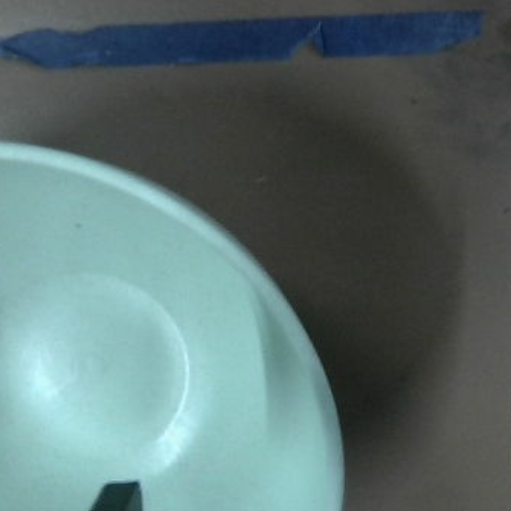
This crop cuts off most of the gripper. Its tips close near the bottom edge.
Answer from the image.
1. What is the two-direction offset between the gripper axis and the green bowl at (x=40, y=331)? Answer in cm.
You'd move 8.2 centimetres to the left and 3.2 centimetres up.
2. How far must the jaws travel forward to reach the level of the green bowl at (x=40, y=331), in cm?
Still 3.1 centimetres.
